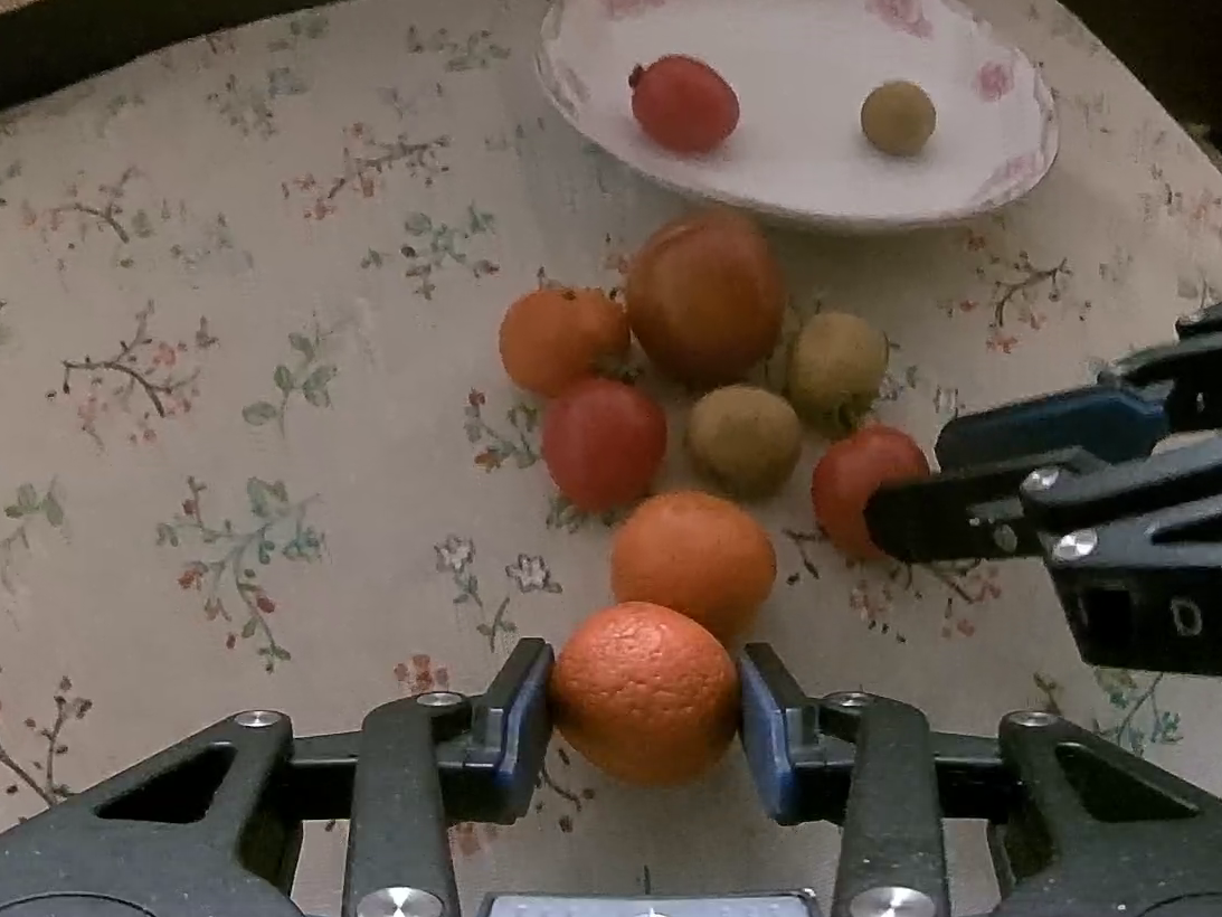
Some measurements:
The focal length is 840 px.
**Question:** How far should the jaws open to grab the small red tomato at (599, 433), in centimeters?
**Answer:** 3 cm

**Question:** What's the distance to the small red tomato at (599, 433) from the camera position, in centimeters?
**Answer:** 19 cm

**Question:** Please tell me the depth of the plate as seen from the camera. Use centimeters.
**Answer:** 31 cm

